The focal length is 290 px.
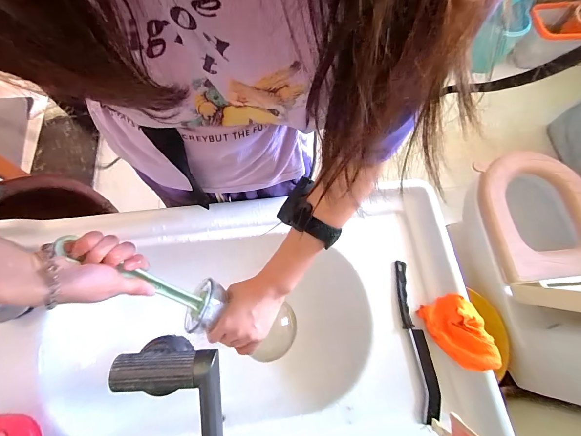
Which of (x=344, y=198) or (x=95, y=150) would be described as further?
(x=95, y=150)

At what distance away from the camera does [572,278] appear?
29.77 inches

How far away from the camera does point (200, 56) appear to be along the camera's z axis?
8.49 inches

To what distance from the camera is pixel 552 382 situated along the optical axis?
680 mm

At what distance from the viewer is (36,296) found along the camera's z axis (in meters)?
0.247

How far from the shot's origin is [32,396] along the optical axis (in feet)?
1.429

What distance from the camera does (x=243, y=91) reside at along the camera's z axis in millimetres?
244

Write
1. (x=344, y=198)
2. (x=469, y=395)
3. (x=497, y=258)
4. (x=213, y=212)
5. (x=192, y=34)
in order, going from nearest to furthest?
(x=192, y=34) < (x=344, y=198) < (x=469, y=395) < (x=213, y=212) < (x=497, y=258)

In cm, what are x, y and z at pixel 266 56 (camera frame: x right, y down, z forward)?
(-1.6, -10.7, 19.4)

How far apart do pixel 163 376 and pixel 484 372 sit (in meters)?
0.420

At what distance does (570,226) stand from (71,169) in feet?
6.489

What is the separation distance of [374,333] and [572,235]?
937mm

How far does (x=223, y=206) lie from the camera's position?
51.8cm

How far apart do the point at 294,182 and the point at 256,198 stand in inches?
3.03

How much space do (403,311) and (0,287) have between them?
1.576 ft

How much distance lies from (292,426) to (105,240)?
0.356 meters

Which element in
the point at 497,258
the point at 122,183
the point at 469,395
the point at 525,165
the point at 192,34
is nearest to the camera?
the point at 192,34

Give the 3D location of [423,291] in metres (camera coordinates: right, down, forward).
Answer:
(0.217, 0.119, 0.475)

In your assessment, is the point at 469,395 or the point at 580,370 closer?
the point at 469,395

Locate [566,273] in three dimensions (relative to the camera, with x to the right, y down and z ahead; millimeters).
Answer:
(718, 145, 763)

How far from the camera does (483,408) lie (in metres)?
0.392

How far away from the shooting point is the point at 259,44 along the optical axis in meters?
0.185

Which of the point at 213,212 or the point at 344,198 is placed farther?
the point at 213,212
